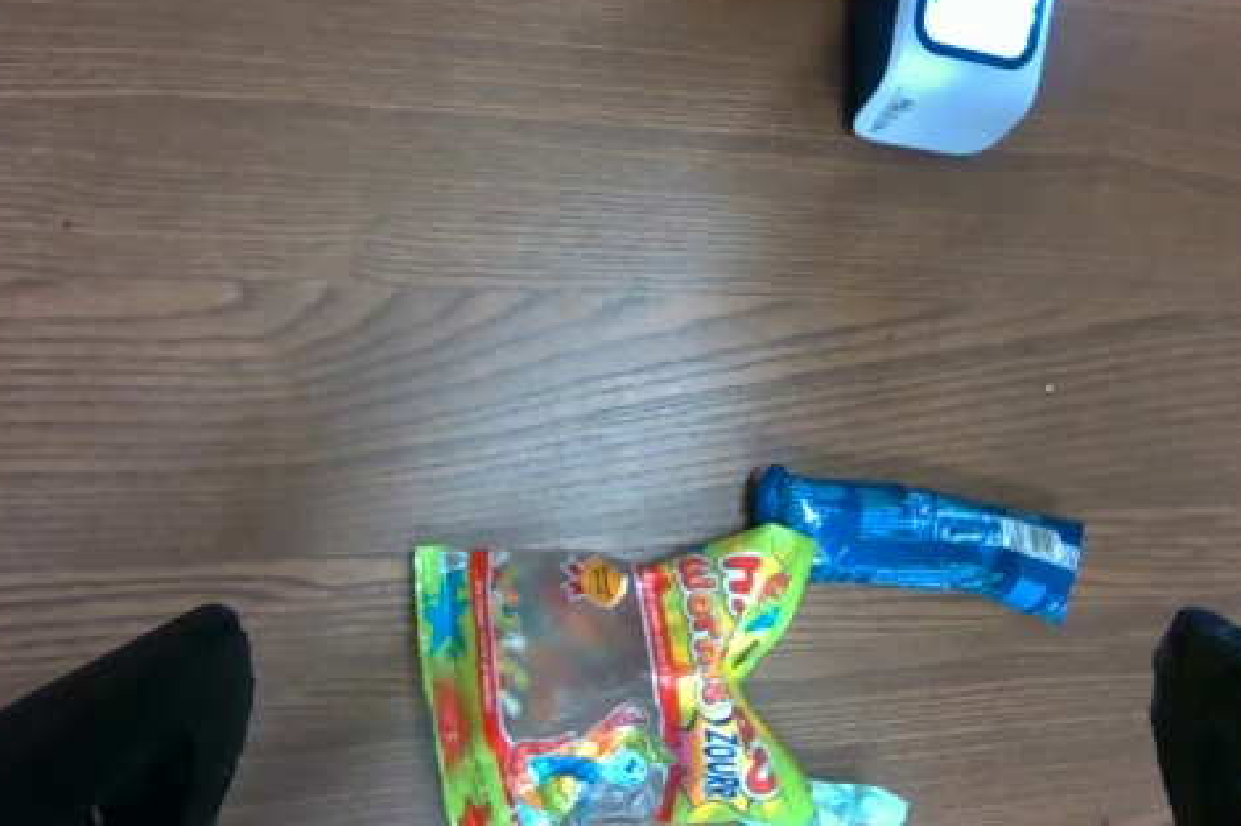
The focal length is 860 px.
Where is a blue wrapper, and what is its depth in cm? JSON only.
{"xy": [906, 537], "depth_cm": 41.9}
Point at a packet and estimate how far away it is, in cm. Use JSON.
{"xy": [590, 650], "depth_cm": 36.4}
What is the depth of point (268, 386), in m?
0.383
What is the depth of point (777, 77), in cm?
48.4
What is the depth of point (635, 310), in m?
0.437
